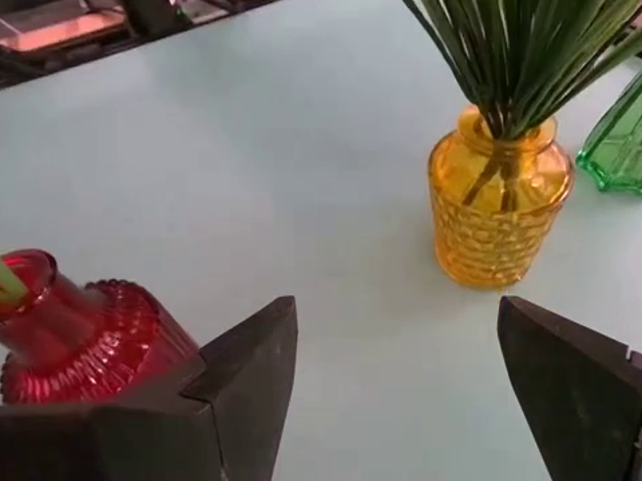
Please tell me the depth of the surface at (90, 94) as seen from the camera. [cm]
Approximately 47.7 centimetres
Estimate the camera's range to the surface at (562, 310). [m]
Approximately 0.238 metres
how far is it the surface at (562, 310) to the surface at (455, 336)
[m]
Approximately 0.065 metres
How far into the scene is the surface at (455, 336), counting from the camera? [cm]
Approximately 24.1 centimetres
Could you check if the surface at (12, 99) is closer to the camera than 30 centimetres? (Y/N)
N
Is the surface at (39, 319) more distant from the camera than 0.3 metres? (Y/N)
N
